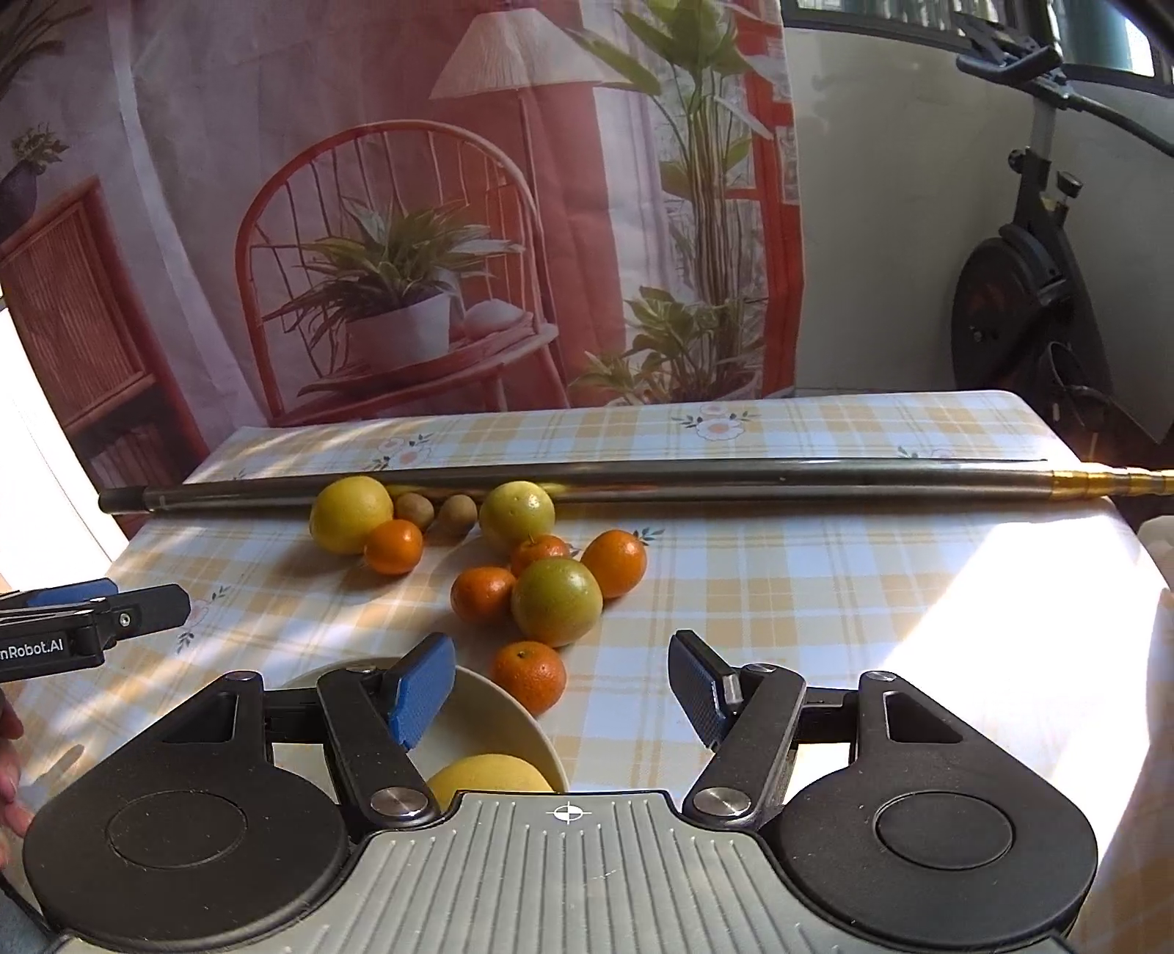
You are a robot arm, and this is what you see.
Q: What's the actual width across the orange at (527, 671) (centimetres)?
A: 3.5 cm
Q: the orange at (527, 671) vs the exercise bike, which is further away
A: the exercise bike
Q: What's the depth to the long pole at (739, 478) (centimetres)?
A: 33.7 cm
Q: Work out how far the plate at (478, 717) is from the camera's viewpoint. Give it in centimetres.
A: 24.4 cm
